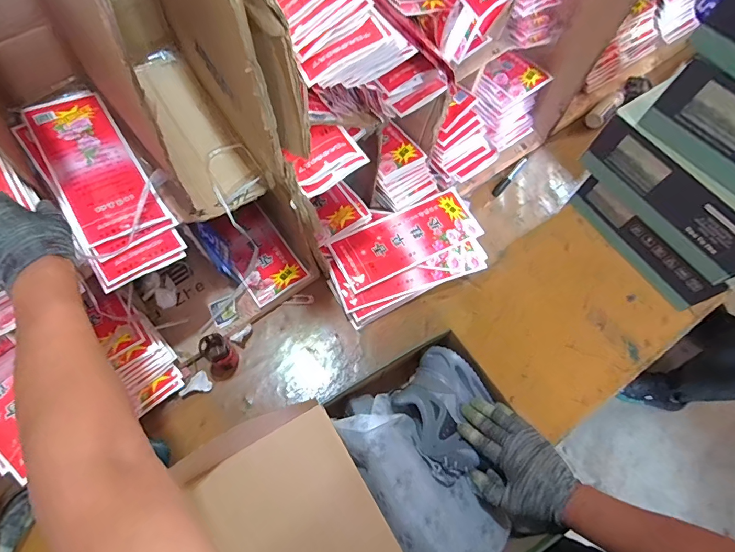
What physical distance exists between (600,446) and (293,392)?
1.266 m

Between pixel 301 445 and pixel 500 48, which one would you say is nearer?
pixel 301 445

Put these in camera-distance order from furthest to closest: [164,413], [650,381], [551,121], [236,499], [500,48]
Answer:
[650,381] → [551,121] → [500,48] → [164,413] → [236,499]

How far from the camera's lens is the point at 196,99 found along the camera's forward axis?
2.491 ft

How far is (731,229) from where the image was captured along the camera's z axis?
0.709m

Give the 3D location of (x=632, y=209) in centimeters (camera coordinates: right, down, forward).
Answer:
(49.8, -12.5, 84.4)

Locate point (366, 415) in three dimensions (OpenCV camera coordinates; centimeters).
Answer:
(-0.3, 21.9, 65.5)

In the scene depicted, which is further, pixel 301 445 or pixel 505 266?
pixel 505 266

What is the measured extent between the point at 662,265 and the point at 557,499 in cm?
53.6

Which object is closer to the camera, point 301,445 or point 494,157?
point 301,445

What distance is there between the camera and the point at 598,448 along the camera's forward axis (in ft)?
5.005

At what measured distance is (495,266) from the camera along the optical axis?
2.996 feet

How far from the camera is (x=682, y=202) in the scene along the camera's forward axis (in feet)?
2.437

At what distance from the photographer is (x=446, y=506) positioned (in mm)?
619

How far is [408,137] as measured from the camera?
2.918ft

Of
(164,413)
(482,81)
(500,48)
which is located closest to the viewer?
(164,413)

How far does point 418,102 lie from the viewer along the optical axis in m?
0.725

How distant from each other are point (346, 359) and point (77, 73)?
689mm

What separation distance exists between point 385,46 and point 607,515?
657 mm

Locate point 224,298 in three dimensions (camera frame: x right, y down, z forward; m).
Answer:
(-0.284, 0.044, 0.803)

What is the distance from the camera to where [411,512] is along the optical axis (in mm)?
596

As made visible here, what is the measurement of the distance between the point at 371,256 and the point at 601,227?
515 millimetres

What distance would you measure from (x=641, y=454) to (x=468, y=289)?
1138mm
